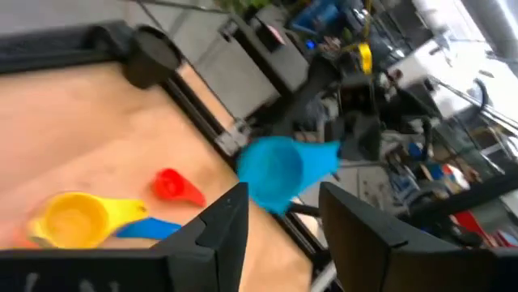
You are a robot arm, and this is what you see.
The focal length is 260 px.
### Scanning the photo from top to bottom, do you reach the yellow cup at (82, 217) after the light blue cup at (283, 165)?
yes

### If pixels are streamed from the bottom row upward, does the yellow cup at (82, 217) arrive after the light blue cup at (283, 165)?
no

### Which way does the light blue cup at (283, 165) slide in the picture if it's pulled toward the yellow cup at (82, 217), right or left?
left

### Would a leftward swipe starting at the yellow cup at (82, 217), as seen by the camera, head toward the light blue cup at (283, 165)?
no

